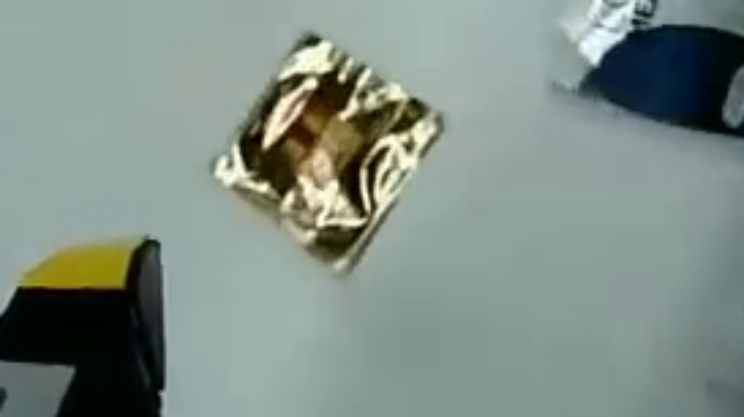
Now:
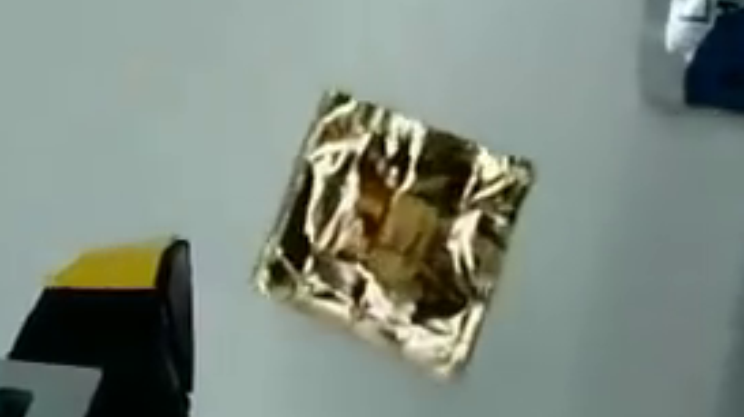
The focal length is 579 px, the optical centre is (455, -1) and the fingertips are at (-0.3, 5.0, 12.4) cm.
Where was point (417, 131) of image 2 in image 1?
[363, 73]
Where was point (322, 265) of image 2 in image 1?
[266, 163]
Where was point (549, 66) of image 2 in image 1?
[476, 43]
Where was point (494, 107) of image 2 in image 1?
[424, 65]
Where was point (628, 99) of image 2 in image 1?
[535, 81]
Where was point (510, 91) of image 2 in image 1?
[439, 55]
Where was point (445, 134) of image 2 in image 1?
[383, 80]
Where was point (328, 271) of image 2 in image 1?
[269, 168]
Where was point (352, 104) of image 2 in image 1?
[320, 45]
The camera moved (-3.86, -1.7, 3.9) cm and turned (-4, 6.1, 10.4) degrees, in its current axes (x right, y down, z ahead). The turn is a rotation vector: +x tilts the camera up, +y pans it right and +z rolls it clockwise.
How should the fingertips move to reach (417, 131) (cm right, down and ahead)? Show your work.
Same point in image 1: (363, 73)
Lens distortion: small
Corrected for the turn = (363, 73) rotated by (4, -6.1, -10.4) degrees = (311, 55)
Parallax in x = 311 - 417 = -106 px
Pixels from centre = 311 - 455 = -144 px
Depth = (focal length * move right - pixels from centre * move ahead) / parallax = (579 * (-3.86) - (-144) * 3.9) / (-106) = (-2234.94 - (-561.6)) / (-106) = -1673.34 / (-106) = 15.8 cm
Right of the camera = (x - centre x) * depth / focal length = (417 - 455) * 15.8 / 579 = -1.0 cm
Down from the camera = (y - centre y) * depth / focal length = (131 - (-1)) * 15.8 / 579 = 3.6 cm
From the fingertips = (right, down, depth) - fingertips = (-1.0, 3.6, 15.8) - (-0.3, 5.0, 12.4) = (-0.7, -1.4, 3.4) cm
If I closed now, would that point be between the fingertips? no
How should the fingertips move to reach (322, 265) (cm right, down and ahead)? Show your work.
Same point in image 1: (266, 163)
Lens distortion: too large to triangulate
Depth by eye ≈ 14.5 cm
Right of the camera ≈ -3.7 cm
Down from the camera ≈ 7.4 cm
From the fingertips = (right, down, depth) - fingertips = (-3.7, 7.4, 14.5) - (-0.3, 5.0, 12.4) = (-3.4, 2.4, 2.1) cm
If I closed now, would that point be between the fingertips? no
